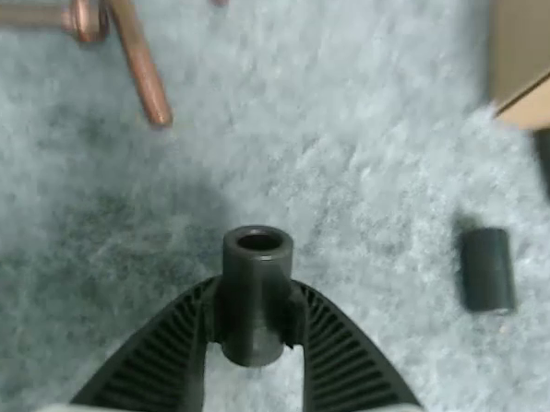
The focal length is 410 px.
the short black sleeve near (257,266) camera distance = 0.100 metres
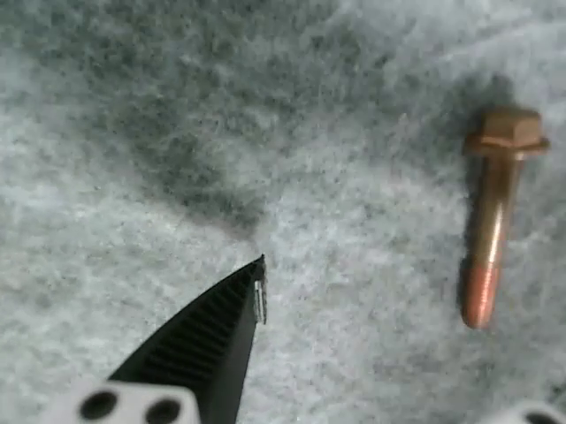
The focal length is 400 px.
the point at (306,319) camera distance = 0.143 metres
